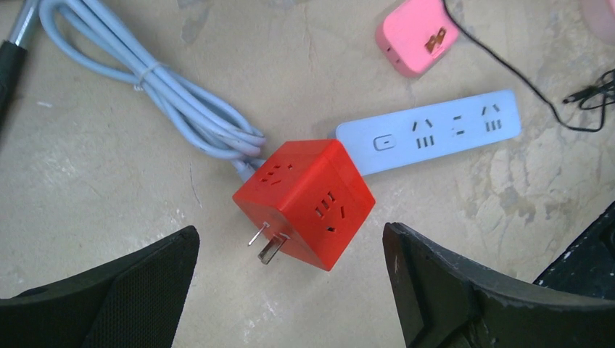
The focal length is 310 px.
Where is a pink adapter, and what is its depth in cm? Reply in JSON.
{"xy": [417, 32], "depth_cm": 26.5}
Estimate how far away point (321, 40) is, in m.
0.263
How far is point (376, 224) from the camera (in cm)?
27.4
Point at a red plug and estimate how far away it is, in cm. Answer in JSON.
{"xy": [304, 199], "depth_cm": 17.2}
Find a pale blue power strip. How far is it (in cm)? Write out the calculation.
Position in the image: (391, 141)
Opposite edges: (422, 107), (433, 158)
Span in pixels = √((433 − 422)² + (158 − 107)²) = 52 px
Actual span ≈ 4.2 cm
Distance from the camera = focal length × actual span / span in pixels = 310 × 4.2 / 52 = 25.0 cm
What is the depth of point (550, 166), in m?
0.321
